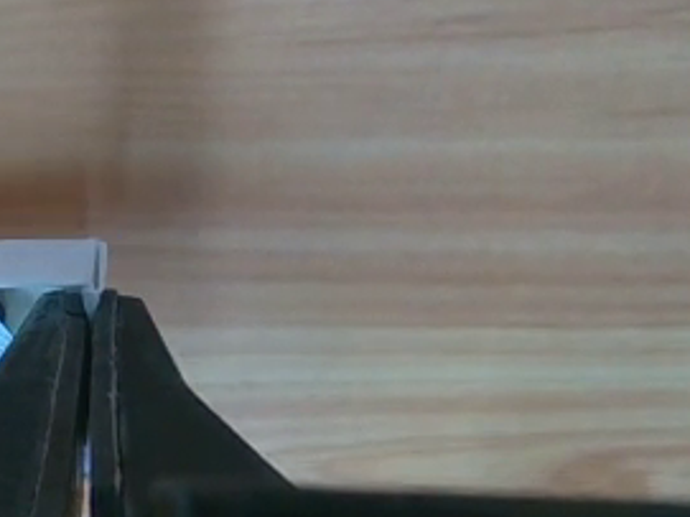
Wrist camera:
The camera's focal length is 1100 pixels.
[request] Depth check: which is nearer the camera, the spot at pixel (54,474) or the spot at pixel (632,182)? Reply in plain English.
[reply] It's the spot at pixel (54,474).
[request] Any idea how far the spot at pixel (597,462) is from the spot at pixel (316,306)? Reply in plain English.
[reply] That's roughly 5.8 centimetres.
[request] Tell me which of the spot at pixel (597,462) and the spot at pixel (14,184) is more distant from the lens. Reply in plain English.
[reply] The spot at pixel (597,462), it's more distant.
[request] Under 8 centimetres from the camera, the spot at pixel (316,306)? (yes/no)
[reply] No
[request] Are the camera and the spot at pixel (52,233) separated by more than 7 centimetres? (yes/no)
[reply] Yes
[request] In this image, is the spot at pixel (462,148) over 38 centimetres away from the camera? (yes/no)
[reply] No
